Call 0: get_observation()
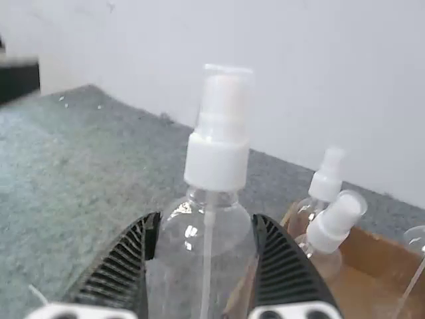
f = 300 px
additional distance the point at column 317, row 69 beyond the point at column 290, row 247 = 0.43 m
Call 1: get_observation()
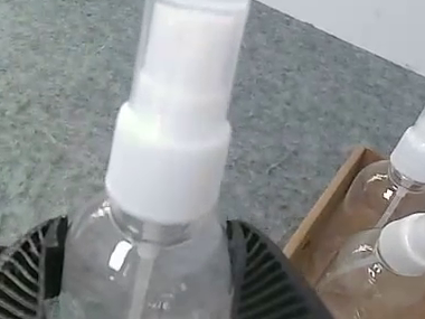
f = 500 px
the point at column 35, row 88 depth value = 0.45 m
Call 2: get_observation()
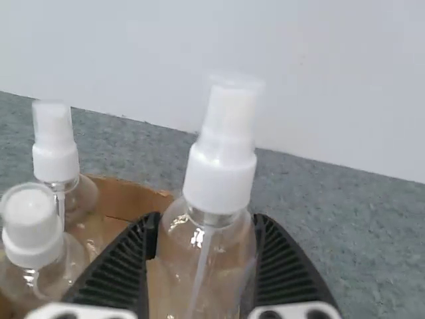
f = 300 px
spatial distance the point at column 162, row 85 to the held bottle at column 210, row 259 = 0.28 m
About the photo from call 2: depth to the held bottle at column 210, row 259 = 0.11 m
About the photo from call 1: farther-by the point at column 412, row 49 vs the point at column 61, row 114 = 0.14 m
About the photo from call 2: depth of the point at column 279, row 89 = 0.36 m
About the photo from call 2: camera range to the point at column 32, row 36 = 0.33 m
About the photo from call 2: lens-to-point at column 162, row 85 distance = 0.36 m
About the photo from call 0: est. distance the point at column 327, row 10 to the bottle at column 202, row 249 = 0.48 m
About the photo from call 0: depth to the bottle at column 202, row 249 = 0.11 m
